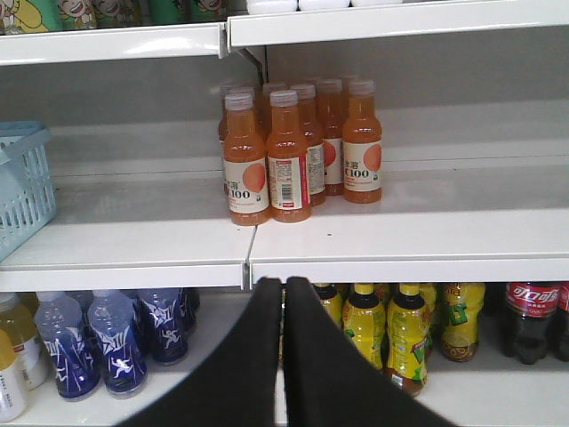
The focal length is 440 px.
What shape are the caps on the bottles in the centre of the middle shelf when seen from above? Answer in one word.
Round
Give me the range from the camera to pixel (20, 253). (in millimeters)
644 mm
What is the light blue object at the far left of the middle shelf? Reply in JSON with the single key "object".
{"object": "basket"}
Tell me how far into the scene the basket at (22, 187) sits, measured from the camera. (in millimeters)
660 mm
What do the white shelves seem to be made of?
Painted metal
distance camera the dark cola bottle at (531, 321)
(in millimeters)
731 mm
